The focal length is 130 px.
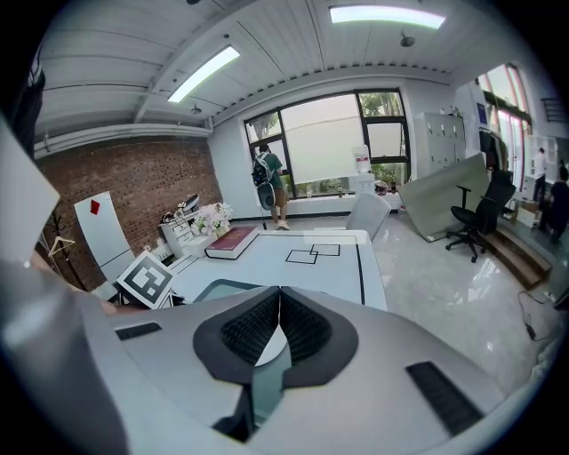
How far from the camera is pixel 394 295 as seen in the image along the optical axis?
37.57 inches

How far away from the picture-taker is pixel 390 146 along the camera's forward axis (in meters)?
2.048

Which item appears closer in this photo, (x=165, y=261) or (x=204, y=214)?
(x=204, y=214)

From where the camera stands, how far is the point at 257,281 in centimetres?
36.1

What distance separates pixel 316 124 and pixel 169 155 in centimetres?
322.3

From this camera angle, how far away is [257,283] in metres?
0.354

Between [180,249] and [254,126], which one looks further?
[254,126]

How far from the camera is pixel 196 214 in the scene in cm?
237.0

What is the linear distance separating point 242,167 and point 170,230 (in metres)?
2.150

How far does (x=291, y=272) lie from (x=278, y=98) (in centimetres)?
331.9

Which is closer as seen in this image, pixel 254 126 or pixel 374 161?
pixel 374 161

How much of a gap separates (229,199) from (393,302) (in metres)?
3.945

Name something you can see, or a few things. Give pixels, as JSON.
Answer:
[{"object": "plate", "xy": [267, 347]}]

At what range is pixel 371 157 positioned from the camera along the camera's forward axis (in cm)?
229.0

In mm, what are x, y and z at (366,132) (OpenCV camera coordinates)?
(1666, -1791, 2114)

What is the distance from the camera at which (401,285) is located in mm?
1012

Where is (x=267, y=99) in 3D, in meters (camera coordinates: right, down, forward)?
(-0.343, -2.644, 2.271)

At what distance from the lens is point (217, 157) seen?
3221 millimetres
